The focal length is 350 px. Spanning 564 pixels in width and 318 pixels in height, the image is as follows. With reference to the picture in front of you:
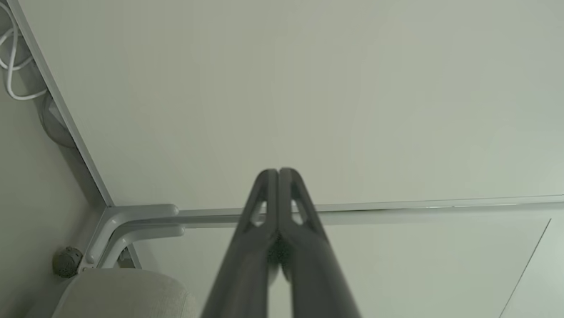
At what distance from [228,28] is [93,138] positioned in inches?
15.24

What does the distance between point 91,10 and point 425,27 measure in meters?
0.584

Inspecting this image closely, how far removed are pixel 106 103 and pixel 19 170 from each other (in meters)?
0.209

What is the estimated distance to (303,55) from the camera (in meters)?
0.637

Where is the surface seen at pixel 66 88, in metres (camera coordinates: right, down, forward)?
(-0.422, -0.138, 0.679)

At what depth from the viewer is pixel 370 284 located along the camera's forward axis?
3.378 feet

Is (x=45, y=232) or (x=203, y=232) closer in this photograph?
(x=45, y=232)

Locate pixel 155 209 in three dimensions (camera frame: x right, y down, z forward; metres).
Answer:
(-0.314, 0.127, 0.873)

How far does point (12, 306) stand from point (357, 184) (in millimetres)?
730

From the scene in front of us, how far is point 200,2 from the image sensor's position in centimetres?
58.4

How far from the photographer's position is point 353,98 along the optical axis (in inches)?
27.12

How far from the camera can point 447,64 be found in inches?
25.38

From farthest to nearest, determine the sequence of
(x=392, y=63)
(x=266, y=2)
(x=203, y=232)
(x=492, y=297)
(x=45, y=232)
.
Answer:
1. (x=492, y=297)
2. (x=203, y=232)
3. (x=45, y=232)
4. (x=392, y=63)
5. (x=266, y=2)

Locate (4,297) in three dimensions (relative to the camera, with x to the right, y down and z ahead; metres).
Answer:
(-0.498, 0.249, 0.615)

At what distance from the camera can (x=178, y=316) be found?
0.643 meters

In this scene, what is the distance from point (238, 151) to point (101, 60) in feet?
1.041

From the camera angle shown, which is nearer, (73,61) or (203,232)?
(73,61)

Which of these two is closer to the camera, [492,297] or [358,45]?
[358,45]

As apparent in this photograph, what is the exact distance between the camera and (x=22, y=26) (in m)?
0.608

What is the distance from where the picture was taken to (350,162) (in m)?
0.781

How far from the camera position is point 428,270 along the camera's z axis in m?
0.984

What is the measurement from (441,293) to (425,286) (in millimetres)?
62

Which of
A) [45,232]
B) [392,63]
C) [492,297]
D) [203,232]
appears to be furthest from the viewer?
[492,297]
